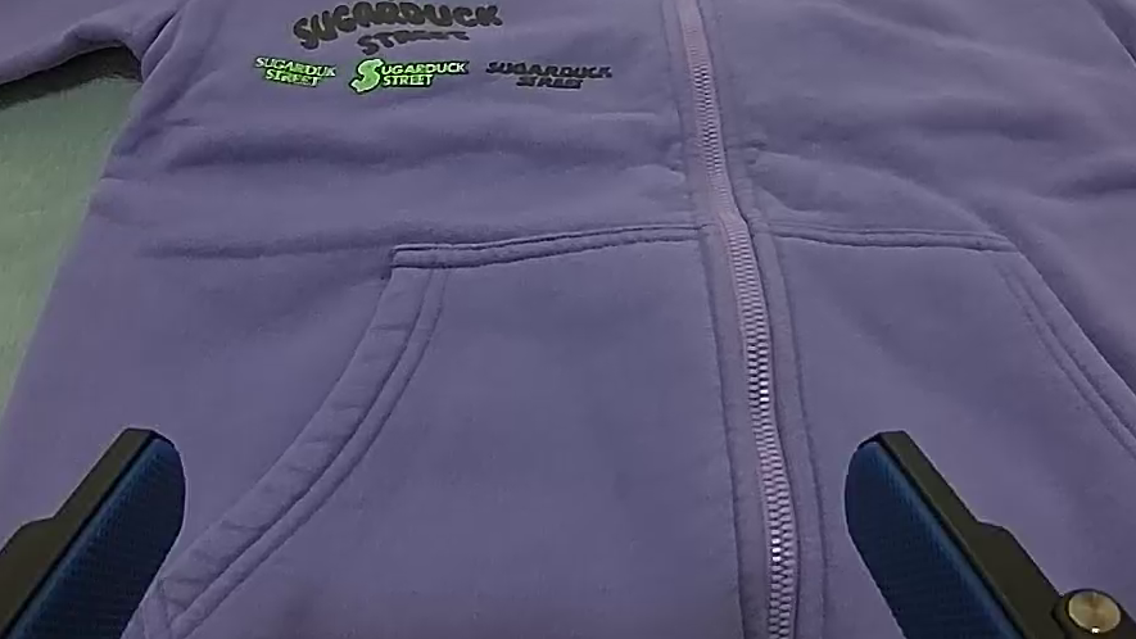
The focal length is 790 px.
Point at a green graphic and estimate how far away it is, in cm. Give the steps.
Location: (378, 72)
Opposite edges: (354, 76), (466, 66)
Apparent span = √((466 - 354)² + (76 - 66)²) = 112 px
Real span ≈ 4.6 cm
Distance from the camera = focal length × real span / apparent span = 790 × 4.6 / 112 = 32.4 cm
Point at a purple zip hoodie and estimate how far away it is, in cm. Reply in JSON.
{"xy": [612, 130], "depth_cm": 29.4}
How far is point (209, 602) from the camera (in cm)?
19.4
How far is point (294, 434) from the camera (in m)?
0.230
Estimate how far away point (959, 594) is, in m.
0.072
